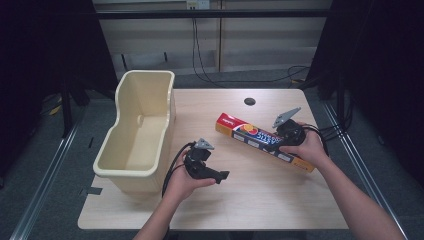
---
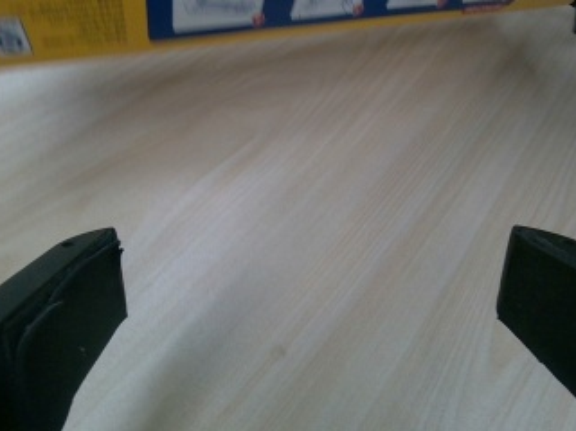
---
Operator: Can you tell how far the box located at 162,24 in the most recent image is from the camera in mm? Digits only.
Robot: 173
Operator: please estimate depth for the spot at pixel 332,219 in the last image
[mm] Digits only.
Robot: 195
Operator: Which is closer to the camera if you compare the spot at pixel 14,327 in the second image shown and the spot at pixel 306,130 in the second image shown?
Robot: spot at pixel 14,327 in the second image shown
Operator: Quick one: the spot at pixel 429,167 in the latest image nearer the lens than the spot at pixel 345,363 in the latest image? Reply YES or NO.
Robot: NO.
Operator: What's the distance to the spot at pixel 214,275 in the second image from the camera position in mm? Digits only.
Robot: 168
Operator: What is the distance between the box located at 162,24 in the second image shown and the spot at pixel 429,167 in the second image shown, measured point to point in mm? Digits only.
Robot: 158
